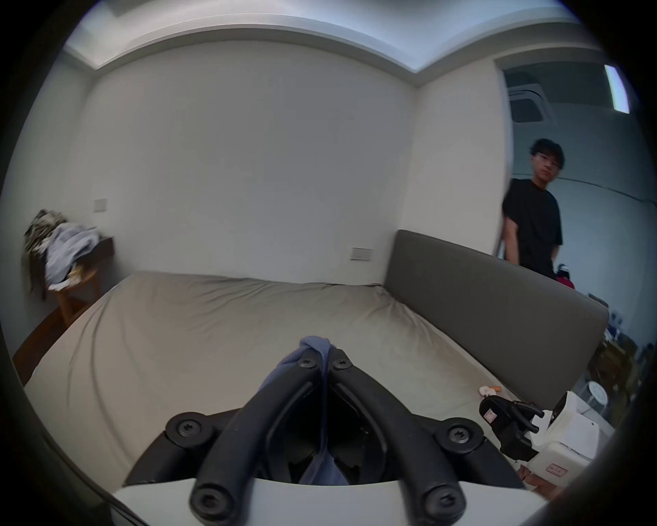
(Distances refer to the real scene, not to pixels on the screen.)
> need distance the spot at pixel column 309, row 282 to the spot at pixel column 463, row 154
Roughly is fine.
Roughly 1376 millimeters.
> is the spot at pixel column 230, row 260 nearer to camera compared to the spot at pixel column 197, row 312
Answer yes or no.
No
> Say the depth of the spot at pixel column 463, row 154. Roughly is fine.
The depth is 884 millimeters.
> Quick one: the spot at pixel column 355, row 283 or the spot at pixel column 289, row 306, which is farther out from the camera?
The spot at pixel column 355, row 283 is further away.
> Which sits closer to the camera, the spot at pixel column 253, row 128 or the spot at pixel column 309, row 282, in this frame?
The spot at pixel column 253, row 128, by the look of it.
